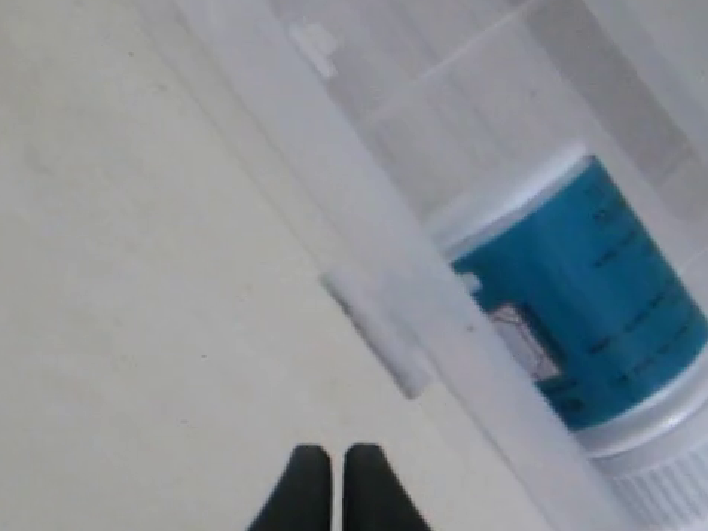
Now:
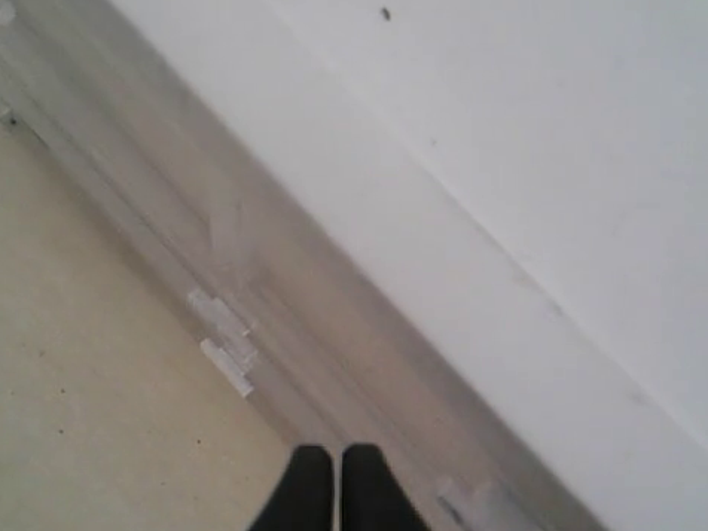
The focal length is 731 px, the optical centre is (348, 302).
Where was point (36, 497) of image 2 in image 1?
[136, 154]
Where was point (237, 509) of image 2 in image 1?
[341, 181]
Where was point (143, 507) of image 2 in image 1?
[246, 172]
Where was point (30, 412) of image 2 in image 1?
[123, 66]
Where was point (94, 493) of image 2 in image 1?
[195, 154]
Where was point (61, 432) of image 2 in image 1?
[157, 89]
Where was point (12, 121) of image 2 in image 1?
out of view
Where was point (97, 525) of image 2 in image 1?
[200, 187]
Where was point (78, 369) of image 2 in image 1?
[170, 23]
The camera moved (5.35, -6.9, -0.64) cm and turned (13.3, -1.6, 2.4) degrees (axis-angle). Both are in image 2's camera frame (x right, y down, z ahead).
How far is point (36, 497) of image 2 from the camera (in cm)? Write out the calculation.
Match in image 1: (136, 154)
Lens distortion: small
Without the rotation = (136, 154) rotated by (-13.3, 1.6, -2.4) degrees = (159, 334)
Parallax in y = 334 - 497 = -163 px
Pixels from centre = 334 - 302 = 32 px
Depth = (focal length · move down - pixels from centre · move ahead) / parallax = (731 · (-6.9) - 32 · (-0.64)) / (-163) = (-5043.9 - (-20.48)) / (-163) = -5023.42 / (-163) = 30.8 cm
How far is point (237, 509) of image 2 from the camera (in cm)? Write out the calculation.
Match in image 1: (341, 181)
Lens distortion: small
Without the rotation = (341, 181) rotated by (-13.3, 1.6, -2.4) degrees = (360, 352)
Parallax in y = 352 - 509 = -157 px
Pixels from centre = 352 - 302 = 50 px
Depth = (focal length · move down - pixels from centre · move ahead) / parallax = (731 · (-6.9) - 50 · (-0.64)) / (-157) = (-5043.9 - (-32)) / (-157) = -5011.9 / (-157) = 31.9 cm
